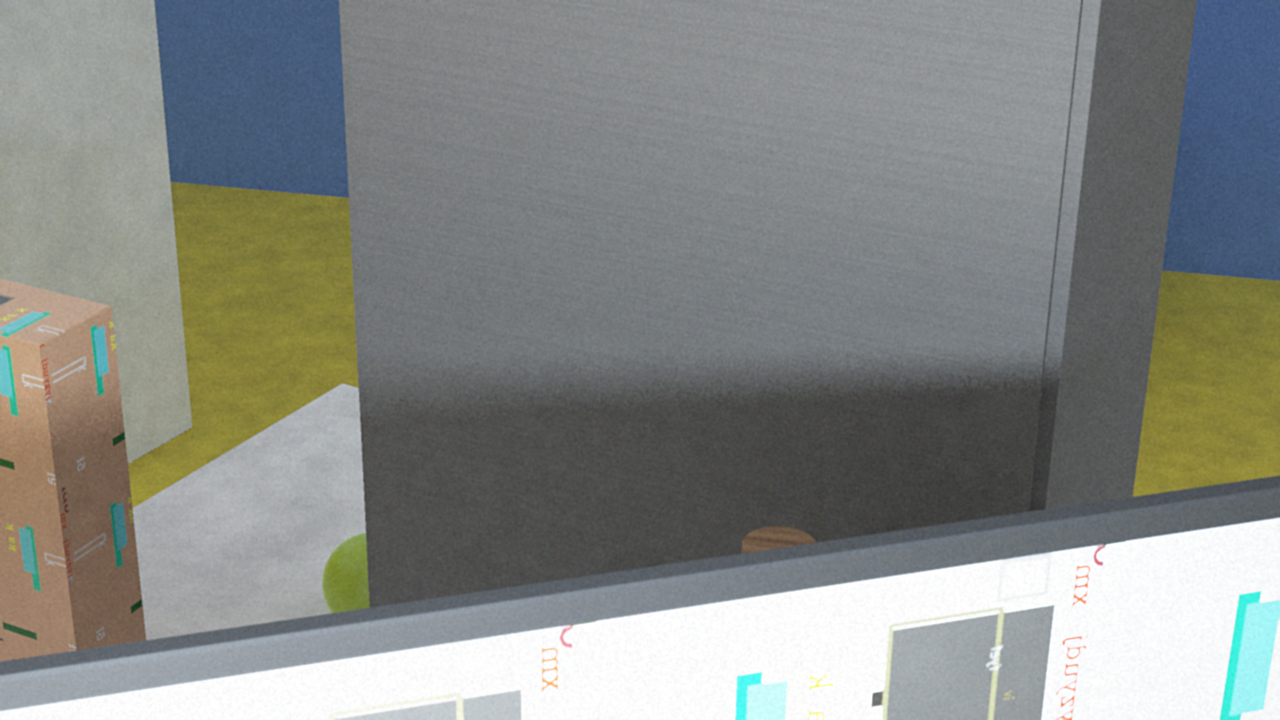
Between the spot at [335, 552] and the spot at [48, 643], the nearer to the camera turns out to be the spot at [48, 643].
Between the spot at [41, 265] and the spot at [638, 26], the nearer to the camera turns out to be the spot at [638, 26].
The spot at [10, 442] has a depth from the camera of 40.6 inches.
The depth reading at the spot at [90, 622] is 42.3 inches.
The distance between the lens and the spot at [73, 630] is 41.8 inches.
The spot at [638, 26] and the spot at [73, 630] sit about 17.3 inches from each other.
